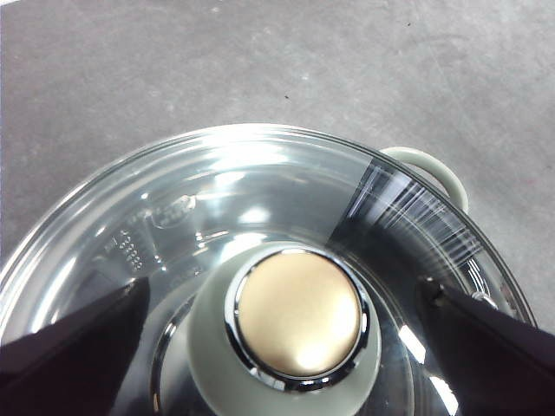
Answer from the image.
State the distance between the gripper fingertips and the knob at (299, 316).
0.012 metres.
